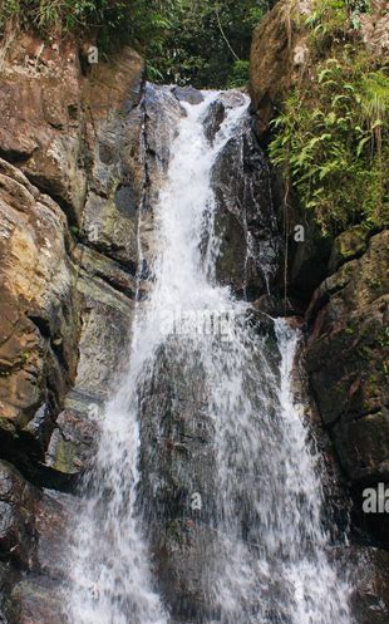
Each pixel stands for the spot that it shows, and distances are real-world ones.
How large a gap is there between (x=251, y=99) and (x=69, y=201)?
537 centimetres

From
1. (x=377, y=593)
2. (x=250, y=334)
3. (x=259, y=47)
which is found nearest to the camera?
(x=377, y=593)

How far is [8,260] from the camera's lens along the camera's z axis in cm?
856

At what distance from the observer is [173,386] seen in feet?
30.6

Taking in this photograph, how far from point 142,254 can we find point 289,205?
286cm

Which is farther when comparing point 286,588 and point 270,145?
point 270,145

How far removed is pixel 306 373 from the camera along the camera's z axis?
1026 centimetres

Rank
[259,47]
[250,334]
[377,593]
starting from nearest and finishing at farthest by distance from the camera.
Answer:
[377,593]
[250,334]
[259,47]

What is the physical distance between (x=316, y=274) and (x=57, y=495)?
5672 millimetres

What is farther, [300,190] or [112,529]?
[300,190]

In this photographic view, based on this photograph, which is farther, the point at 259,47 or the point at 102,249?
the point at 259,47

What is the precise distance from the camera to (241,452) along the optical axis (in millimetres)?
8888

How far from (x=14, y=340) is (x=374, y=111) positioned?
6.64m

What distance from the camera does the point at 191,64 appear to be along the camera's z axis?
1940 centimetres

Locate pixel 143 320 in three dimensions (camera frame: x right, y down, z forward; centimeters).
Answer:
(-89, 16, 1116)

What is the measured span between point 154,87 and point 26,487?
10.4 meters

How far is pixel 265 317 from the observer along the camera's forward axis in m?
11.0

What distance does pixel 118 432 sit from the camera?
29.8ft

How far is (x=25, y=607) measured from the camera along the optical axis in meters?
6.72

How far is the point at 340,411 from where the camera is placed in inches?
362

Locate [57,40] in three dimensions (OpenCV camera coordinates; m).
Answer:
(-2.43, -4.77, 11.55)

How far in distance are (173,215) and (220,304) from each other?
2392mm

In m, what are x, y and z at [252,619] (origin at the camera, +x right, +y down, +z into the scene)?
(0.70, 3.67, 7.33)
